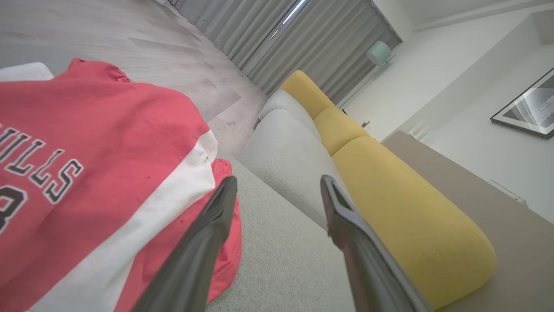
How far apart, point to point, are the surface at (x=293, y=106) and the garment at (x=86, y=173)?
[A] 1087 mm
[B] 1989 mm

[B] 1989 mm

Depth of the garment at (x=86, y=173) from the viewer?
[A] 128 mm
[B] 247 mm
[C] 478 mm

[A] 128 mm

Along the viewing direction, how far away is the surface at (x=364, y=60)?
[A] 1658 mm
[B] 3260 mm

[B] 3260 mm

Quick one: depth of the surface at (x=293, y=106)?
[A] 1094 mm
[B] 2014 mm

[B] 2014 mm

